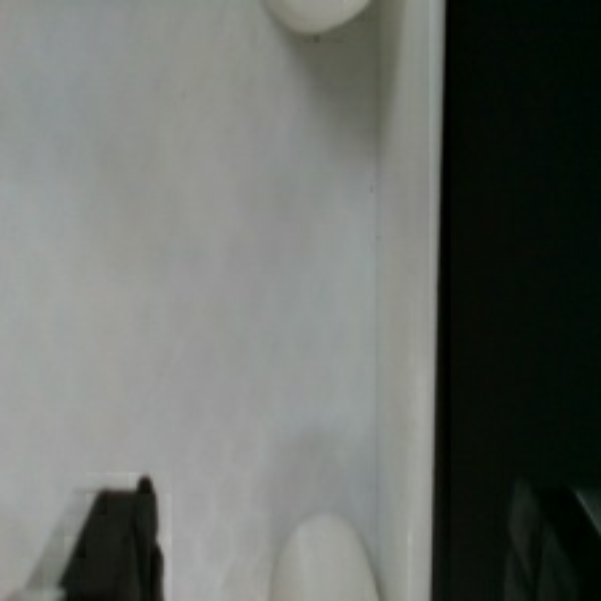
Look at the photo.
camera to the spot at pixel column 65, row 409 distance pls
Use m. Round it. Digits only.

0.12

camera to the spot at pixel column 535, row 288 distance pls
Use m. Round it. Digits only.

0.14

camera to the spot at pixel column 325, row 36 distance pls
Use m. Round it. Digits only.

0.11

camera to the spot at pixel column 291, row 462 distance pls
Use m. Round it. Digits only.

0.13

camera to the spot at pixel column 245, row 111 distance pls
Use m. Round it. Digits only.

0.11

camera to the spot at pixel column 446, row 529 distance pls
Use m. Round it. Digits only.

0.15

